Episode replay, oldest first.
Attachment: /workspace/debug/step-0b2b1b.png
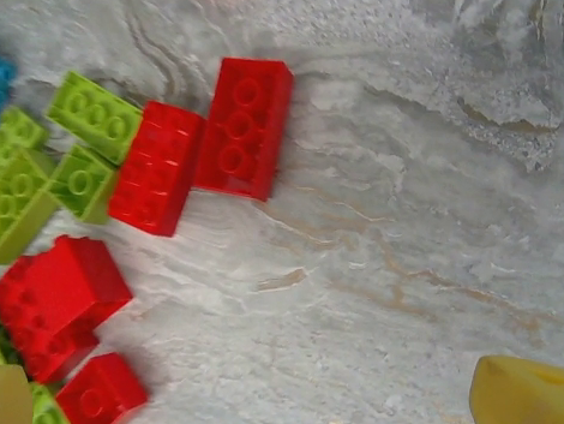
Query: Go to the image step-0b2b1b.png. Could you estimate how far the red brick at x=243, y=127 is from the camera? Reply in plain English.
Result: About 22.0 cm from the camera.
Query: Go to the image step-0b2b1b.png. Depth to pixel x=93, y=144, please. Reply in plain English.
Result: I'd estimate 25.3 cm.
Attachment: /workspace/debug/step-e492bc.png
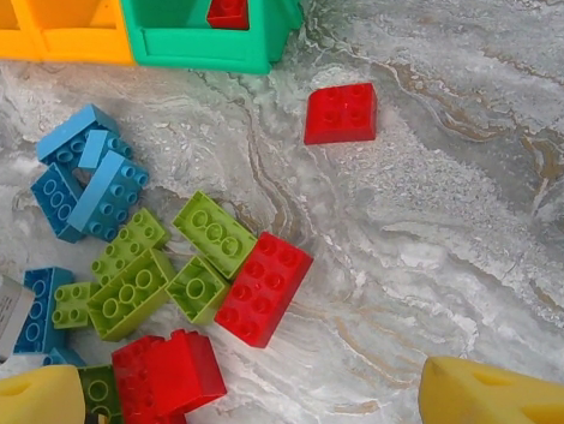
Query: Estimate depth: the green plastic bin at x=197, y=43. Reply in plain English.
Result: About 33.2 cm.
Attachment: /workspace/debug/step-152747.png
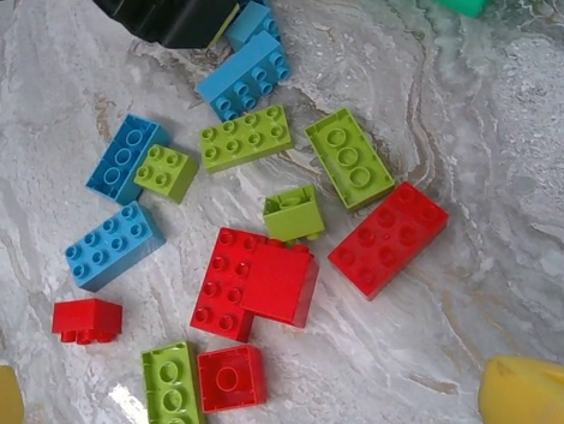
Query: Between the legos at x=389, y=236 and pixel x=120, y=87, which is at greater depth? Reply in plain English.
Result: Pixel x=120, y=87 is further away.
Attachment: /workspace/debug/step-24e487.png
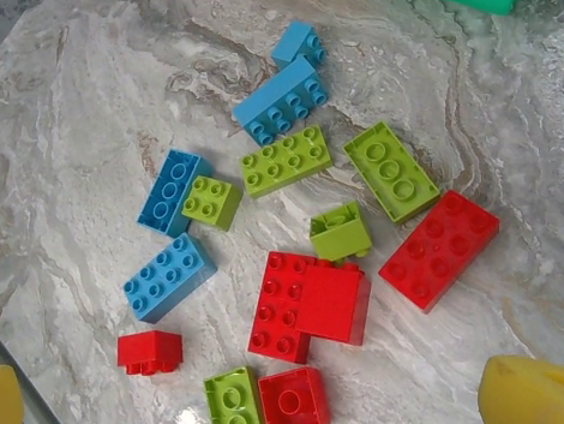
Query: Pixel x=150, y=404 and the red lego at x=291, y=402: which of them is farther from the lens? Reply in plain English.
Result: The more distant is pixel x=150, y=404.
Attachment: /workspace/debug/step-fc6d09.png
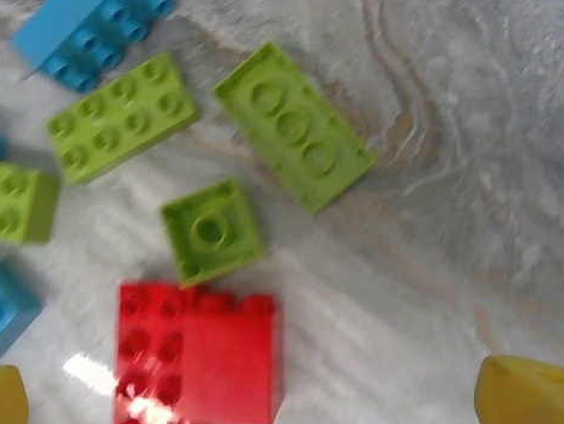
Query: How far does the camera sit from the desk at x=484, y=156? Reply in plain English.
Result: Estimated at 18.3 cm.
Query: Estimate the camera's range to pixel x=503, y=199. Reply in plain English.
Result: Approximately 18.1 cm.
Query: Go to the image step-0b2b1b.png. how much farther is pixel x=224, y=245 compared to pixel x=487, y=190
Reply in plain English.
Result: By about 3.2 cm.
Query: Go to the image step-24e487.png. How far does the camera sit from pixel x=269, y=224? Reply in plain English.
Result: 33.0 cm, roughly.
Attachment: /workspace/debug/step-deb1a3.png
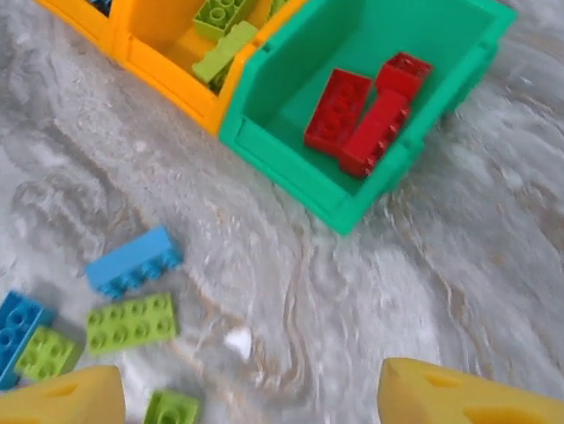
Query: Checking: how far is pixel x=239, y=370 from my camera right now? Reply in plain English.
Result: 32.3 cm.
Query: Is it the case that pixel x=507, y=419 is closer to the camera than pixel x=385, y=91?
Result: yes
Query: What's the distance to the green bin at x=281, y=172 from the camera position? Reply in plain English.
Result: The green bin at x=281, y=172 sits about 33.2 cm away.
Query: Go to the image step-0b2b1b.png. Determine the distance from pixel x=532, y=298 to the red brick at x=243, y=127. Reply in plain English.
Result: ~14.1 cm
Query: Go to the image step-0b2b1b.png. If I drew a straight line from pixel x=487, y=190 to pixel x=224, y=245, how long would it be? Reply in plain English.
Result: About 12.2 cm apart.
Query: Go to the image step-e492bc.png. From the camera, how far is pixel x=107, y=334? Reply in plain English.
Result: Roughly 30.8 cm from the viewpoint.
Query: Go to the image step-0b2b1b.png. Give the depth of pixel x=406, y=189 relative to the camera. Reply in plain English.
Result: Roughly 21.3 cm.
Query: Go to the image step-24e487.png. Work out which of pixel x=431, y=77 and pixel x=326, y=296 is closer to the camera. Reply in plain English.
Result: It looks like pixel x=326, y=296 is nearer.
